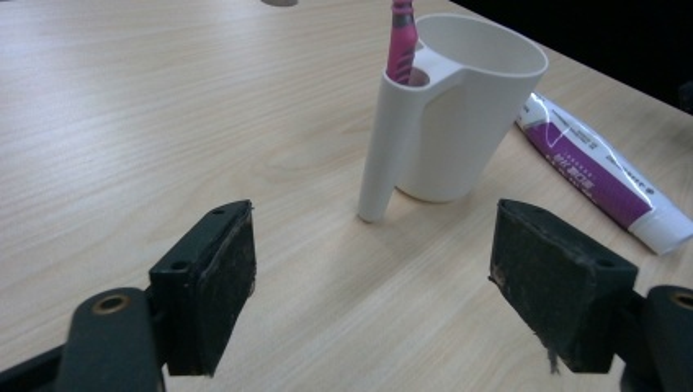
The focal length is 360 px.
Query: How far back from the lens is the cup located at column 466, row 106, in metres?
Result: 0.180 m.
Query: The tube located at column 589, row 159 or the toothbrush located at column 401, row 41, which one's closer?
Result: The toothbrush.
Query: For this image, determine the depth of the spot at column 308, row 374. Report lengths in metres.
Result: 0.159 m.
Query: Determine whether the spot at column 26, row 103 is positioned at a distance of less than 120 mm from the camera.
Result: No.
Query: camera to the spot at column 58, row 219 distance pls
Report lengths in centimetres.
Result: 19.1 cm.
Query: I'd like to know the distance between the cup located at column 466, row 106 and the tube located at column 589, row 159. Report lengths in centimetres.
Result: 15.1 cm.
